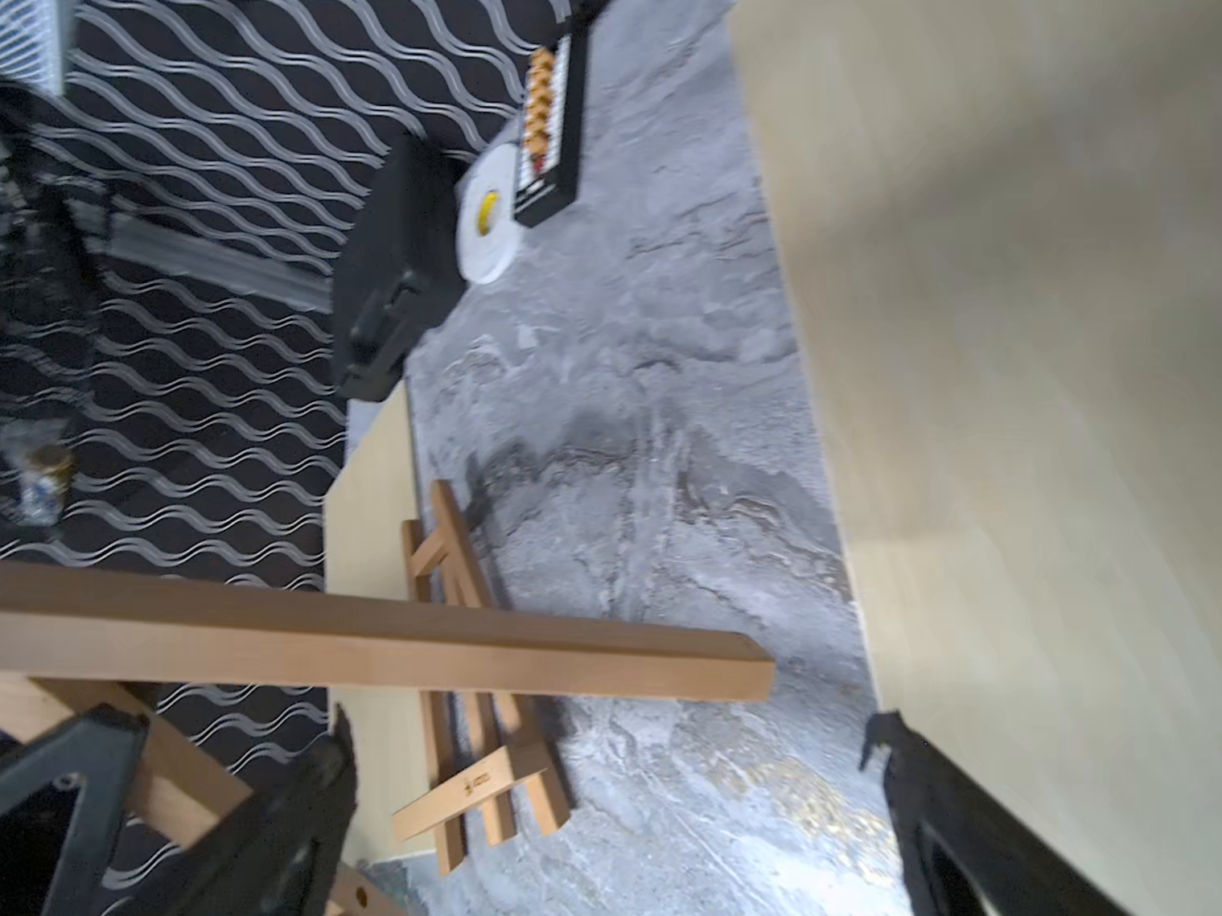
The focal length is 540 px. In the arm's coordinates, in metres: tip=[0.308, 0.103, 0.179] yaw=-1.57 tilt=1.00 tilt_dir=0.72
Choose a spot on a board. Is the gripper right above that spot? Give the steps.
Board: pixel (1126, 404)
Going straight down, the gripper lands at: (935, 673)
Gap right in the image ≈ 0.068 m
Gap up in the image ≈ 0.085 m
Image right, in the arm's axes = (cos(yaw), sin(yaw)) = (cos(-1.57), sin(-1.57)) = (0.001, -1.000)
Image up, in the arm's axes = (-sin(yaw), cos(yaw)) = (1.000, 0.001)
Move = gap right × image right + gap up × image up = 0.068 × (0.001, -1.000) + 0.085 × (1.000, 0.001) = (0.085, -0.068) m
Target = tip + move = (0.308, 0.103) + (0.085, -0.068) = (0.393, 0.035) m
Length of the move = √(0.085² + (-0.068)²) = 0.109 m
Lined up (within 0.02 m)? 0.109 ≥ 0.02, so no
